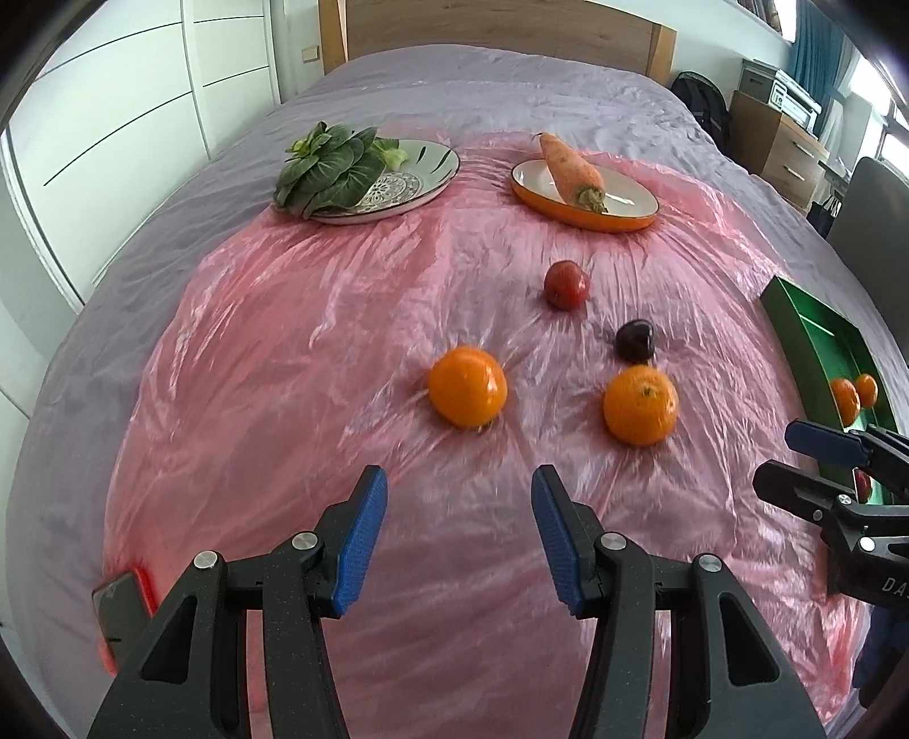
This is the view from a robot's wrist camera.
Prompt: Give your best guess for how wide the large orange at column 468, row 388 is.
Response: I'd put it at 4.0 cm.

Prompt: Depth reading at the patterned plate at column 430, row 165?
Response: About 36.5 cm from the camera.

